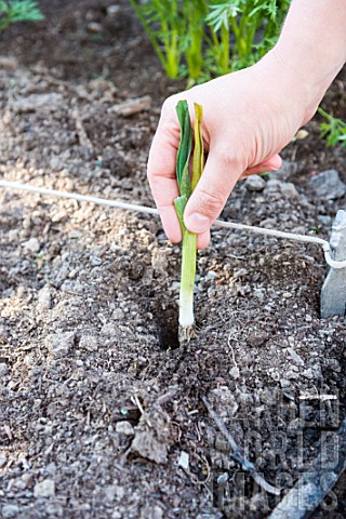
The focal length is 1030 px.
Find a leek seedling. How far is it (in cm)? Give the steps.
Pixel: (181, 207)
Edges: (183, 341), (185, 101)
Size in the image = √((185 − 183)² + (341 − 101)²) = 240 px
Actual size ≈ 16.0 cm
Distance from the camera = focal length × actual size ÷ size in the image = 1030 × 16.0 ÷ 240 = 68.7 cm
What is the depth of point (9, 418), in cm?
67.5
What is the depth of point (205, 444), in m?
0.66
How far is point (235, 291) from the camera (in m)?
0.74
